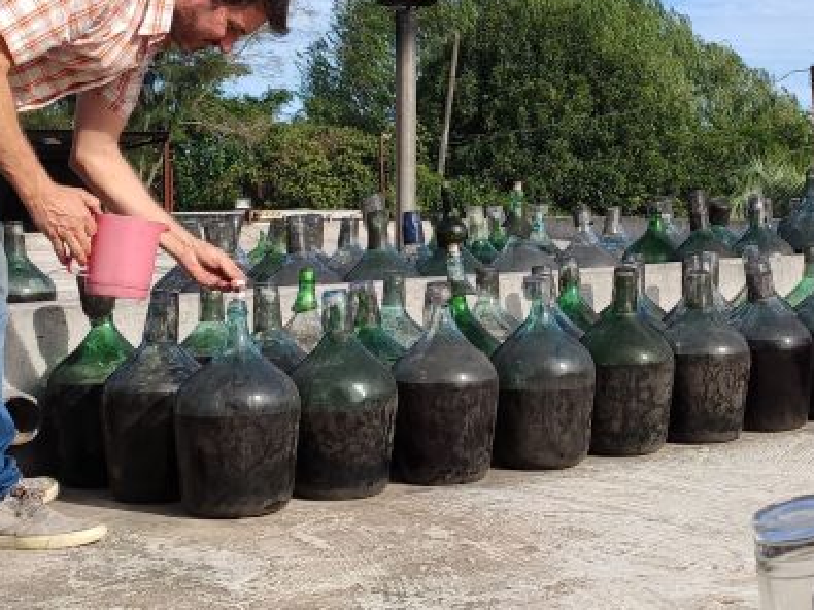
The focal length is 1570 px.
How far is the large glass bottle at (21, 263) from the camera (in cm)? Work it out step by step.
Opposite edges: (19, 222), (27, 302)
Real size ≈ 30.3 cm
Size in the image = √((27 − 19)² + (302 − 222)²) = 80 px
Distance from the camera = focal length × real size / size in the image = 1570 × 30.3 / 80 = 594.6 cm
